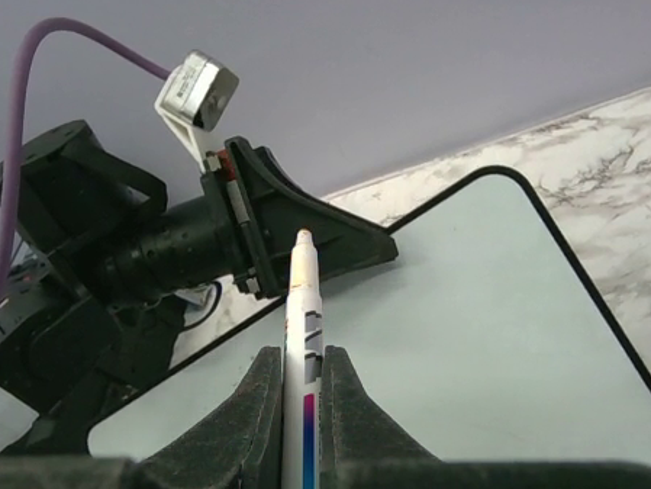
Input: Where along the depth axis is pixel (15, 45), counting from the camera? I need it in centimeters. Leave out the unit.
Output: 69.9
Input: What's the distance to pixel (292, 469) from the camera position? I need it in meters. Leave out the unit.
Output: 0.109
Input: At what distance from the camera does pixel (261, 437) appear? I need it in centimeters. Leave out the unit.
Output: 9.1
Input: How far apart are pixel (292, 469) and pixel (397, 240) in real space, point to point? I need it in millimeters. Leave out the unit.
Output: 286
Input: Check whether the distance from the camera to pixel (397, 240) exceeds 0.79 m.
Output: no
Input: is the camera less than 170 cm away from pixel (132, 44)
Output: yes
